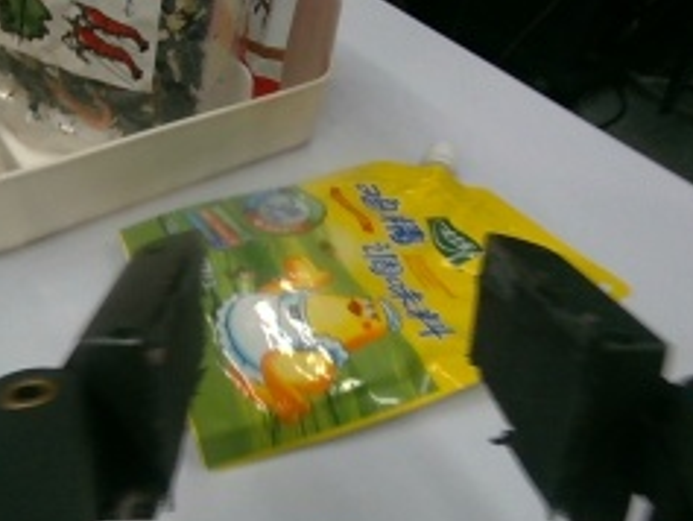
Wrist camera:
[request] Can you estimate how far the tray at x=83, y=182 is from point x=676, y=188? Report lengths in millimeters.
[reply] About 351 mm.
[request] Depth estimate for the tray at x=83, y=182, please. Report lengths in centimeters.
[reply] About 28.5 cm.
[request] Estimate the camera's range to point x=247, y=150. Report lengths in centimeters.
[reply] About 35.1 cm.
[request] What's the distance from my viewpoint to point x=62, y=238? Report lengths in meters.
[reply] About 0.304 m.
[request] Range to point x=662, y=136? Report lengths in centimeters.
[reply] About 171.1 cm.
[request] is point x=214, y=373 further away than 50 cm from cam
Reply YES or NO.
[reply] NO.
